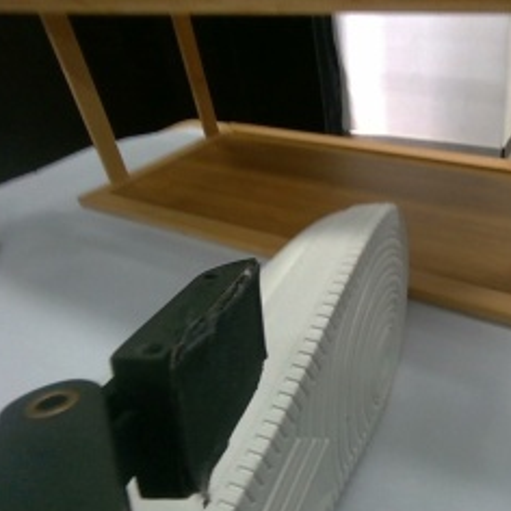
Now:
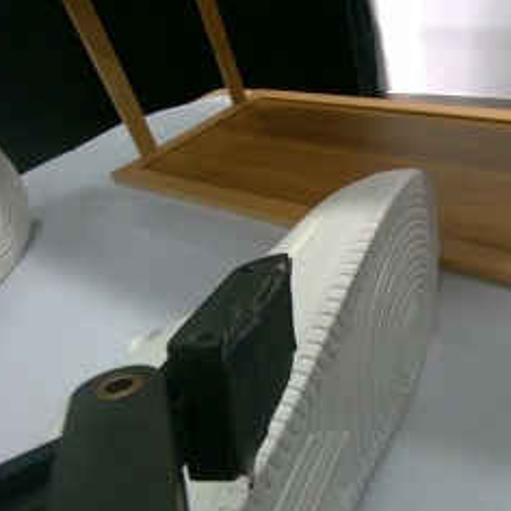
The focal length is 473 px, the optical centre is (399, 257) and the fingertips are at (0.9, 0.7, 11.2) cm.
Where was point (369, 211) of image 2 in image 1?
[352, 238]
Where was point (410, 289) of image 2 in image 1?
[384, 312]
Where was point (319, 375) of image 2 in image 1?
[307, 383]
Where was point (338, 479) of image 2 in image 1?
[318, 487]
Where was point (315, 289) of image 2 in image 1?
[304, 306]
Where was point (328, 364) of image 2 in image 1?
[315, 374]
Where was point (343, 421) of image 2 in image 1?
[324, 429]
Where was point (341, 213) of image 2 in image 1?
[326, 239]
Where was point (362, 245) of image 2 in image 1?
[347, 268]
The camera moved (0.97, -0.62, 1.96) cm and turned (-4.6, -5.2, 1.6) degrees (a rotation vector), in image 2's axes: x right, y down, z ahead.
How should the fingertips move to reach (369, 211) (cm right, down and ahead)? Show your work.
In image 1: (352, 238)
Lens distortion: small
With the camera's turn undone = (352, 238) rotated by (4.6, 5.2, -1.6) degrees = (394, 201)
Parallax in x = 394 − 369 = 25 px
Pixels from centre = 394 − 399 = -5 px
Depth = (focal length × move right − pixels from centre × move ahead) ÷ parallax = (473 × 0.97 − (-5) × 1.96) ÷ 25 = (458.81 − (-9.8)) ÷ 25 = 468.61 ÷ 25 = 18.7 cm
Right of the camera = (x − centre x) × depth ÷ focal length = (369 − 399) × 18.7 ÷ 473 = -1.2 cm
Down from the camera = (y − centre y) × depth ÷ focal length = (211 − 257) × 18.7 ÷ 473 = -1.8 cm
From the fingertips = (right, down, depth) − fingertips = (-1.2, -1.8, 18.7) − (0.9, 0.7, 11.2) = (-2.1, -2.5, 7.5) cm
Between the fingers? no
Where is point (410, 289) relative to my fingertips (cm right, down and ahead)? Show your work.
In image 1: (384, 312)
Lens distortion: small
With the camera's turn undone = (384, 312) rotated by (4.6, 5.2, -1.6) degrees = (428, 274)
Parallax in x = 428 − 410 = 18 px
Pixels from centre = 428 − 399 = 29 px
Depth = (focal length × move right − pixels from centre × move ahead) ÷ parallax = (473 × 0.97 − 29 × 1.96) ÷ 18 = (458.81 − 56.84) ÷ 18 = 401.97 ÷ 18 = 22.3 cm
Right of the camera = (x − centre x) × depth ÷ focal length = (410 − 399) × 22.3 ÷ 473 = 0.5 cm
Down from the camera = (y − centre y) × depth ÷ focal length = (289 − 257) × 22.3 ÷ 473 = 1.5 cm
From the fingertips = (right, down, depth) − fingertips = (0.5, 1.5, 22.3) − (0.9, 0.7, 11.2) = (-0.4, 0.8, 11.1) cm
Between the fingers? no
